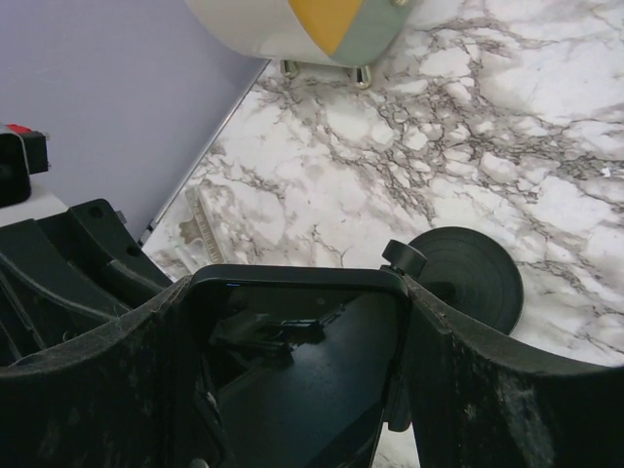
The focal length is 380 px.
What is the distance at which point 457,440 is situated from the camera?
0.08m

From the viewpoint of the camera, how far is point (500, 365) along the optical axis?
0.212ft

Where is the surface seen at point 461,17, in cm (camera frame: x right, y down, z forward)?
(16.8, -25.2, 43.3)

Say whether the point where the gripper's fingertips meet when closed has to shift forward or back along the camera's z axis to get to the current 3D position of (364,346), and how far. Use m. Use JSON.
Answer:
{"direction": "back", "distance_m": 0.020}

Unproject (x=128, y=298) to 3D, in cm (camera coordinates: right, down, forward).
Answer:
(-9.2, 3.1, 18.7)

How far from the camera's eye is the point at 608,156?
31.8 cm

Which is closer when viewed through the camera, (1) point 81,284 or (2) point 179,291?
(2) point 179,291

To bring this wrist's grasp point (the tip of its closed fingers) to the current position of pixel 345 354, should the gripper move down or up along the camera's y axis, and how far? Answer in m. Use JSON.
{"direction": "down", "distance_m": 0.021}

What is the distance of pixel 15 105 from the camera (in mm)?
452

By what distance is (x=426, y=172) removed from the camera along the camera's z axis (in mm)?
395

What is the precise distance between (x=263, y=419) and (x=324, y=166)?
352 mm

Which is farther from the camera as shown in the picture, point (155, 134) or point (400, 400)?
point (155, 134)

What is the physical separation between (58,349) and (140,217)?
601mm

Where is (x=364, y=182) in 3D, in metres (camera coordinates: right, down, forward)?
(0.055, -0.060, 0.428)

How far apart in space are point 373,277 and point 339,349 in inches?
1.19

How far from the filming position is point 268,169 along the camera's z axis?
508mm

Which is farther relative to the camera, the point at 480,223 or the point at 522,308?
the point at 480,223

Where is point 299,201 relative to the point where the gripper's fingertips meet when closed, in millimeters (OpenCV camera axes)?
(-13, -63, 317)

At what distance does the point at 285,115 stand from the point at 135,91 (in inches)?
8.41

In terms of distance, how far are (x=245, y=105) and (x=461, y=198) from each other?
35.9 centimetres

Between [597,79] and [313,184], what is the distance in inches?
11.63

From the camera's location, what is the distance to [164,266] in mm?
549

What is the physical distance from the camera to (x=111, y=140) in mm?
543

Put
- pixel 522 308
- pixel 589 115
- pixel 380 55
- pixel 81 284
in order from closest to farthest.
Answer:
1. pixel 81 284
2. pixel 522 308
3. pixel 589 115
4. pixel 380 55

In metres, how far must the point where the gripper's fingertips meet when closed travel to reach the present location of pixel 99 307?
0.09

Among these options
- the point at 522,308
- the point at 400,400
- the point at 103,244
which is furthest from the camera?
the point at 522,308

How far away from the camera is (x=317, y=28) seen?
35.7 cm
